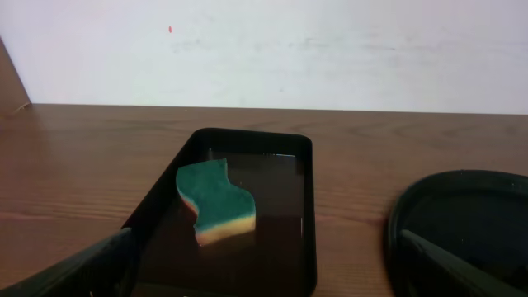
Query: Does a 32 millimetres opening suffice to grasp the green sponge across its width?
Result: no
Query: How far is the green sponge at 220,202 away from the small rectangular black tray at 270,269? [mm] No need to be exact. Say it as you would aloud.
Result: ninety-one millimetres
